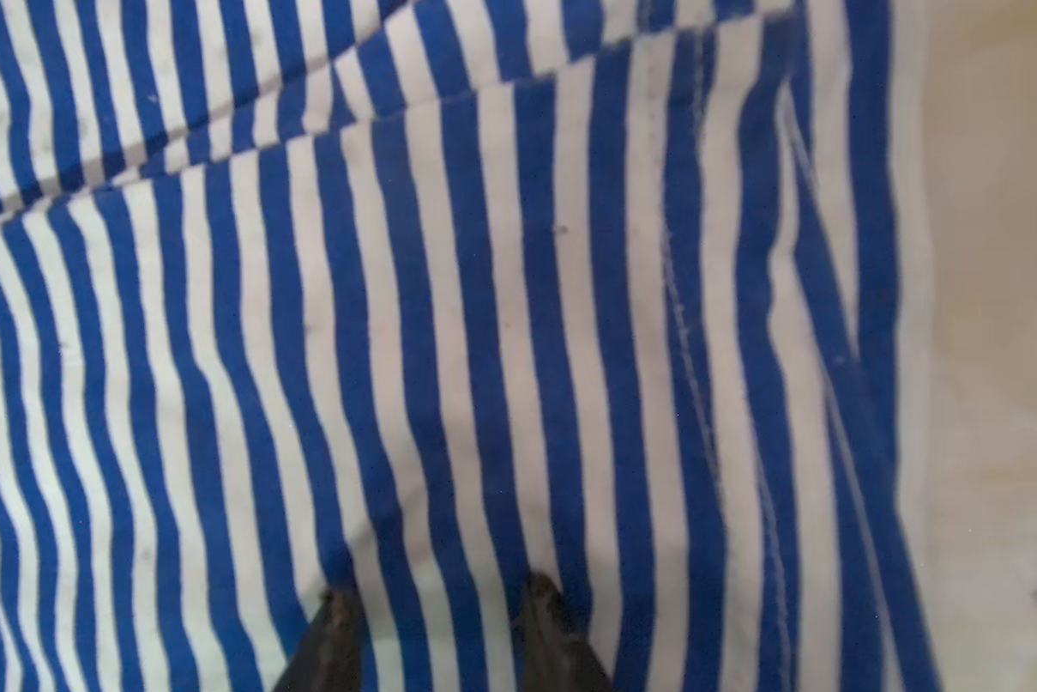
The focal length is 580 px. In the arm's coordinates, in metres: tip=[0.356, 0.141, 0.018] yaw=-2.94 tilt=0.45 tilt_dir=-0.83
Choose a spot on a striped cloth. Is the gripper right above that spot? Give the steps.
Striped cloth: at (280, 196)
Spot straight below the gripper: (437, 601)
Error right in the picture ~ -0.026 m
Error up in the picture ~ 0.063 m
Picture right, in the arm's axes = (cos(yaw), sin(yaw)) = (cos(-2.94), sin(-2.94)) = (-0.980, -0.200)
Picture up, in the arm's axes = (-sin(yaw), cos(yaw)) = (0.200, -0.980)
Move = error right * picture right + error up * picture up = -0.026 * (-0.980, -0.200) + 0.063 * (0.200, -0.980) = (0.038, -0.057) m
Target = tip + move = (0.356, 0.141) + (0.038, -0.057) = (0.394, 0.084) m
Distance to move = sqrt(0.038**2 + (-0.057)**2) = 0.069 m
Lined up (within 0.02 m)? 0.069 >= 0.02, so no
